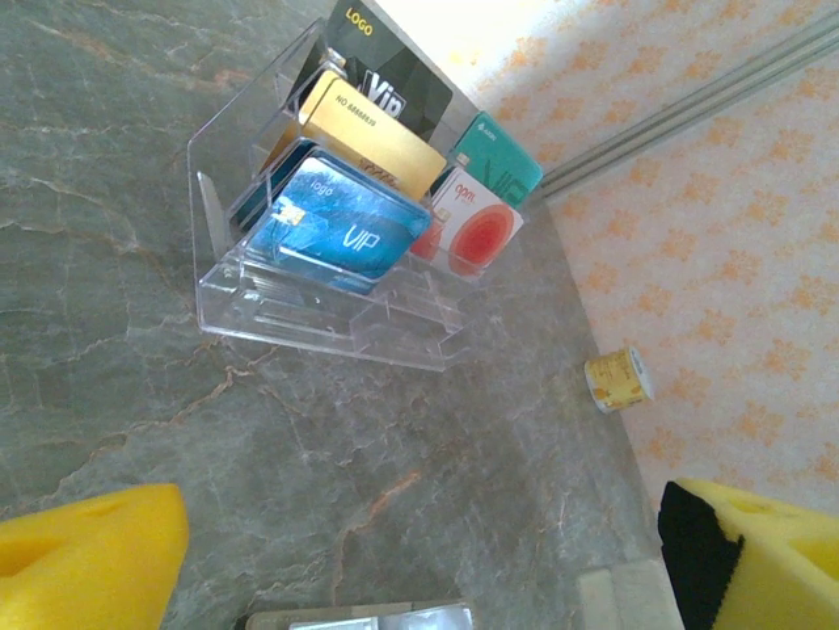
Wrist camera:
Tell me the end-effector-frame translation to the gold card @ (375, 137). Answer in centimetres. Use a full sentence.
The fingertips will meet the gold card @ (375, 137) after a gripper-frame move of 2.1 cm to the left, 4.3 cm up and 18.1 cm forward.
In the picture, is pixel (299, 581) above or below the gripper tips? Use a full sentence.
In the picture, pixel (299, 581) is below the gripper tips.
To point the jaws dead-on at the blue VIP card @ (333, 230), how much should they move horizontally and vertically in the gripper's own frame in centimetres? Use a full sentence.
The gripper is lined up with the blue VIP card @ (333, 230) once it moves 4.1 cm to the left and 0.3 cm up.
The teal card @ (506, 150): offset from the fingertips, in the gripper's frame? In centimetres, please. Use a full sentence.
The fingertips will meet the teal card @ (506, 150) after a gripper-frame move of 5.2 cm to the right, 2.7 cm up and 25.6 cm forward.
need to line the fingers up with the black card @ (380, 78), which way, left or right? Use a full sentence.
To center on the black card @ (380, 78), the arm must translate left.
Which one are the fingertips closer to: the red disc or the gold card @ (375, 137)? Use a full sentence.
Weighing the red disc against the gold card @ (375, 137), the one closer to the hand is the gold card.
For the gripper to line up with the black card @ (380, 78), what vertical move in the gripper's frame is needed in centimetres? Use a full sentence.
In the eye-in-hand camera, the up/down gap between the gripper's aim and the black card @ (380, 78) is 6.8 cm up.
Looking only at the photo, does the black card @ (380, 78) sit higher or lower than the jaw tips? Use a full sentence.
The black card @ (380, 78) is higher in the photo.
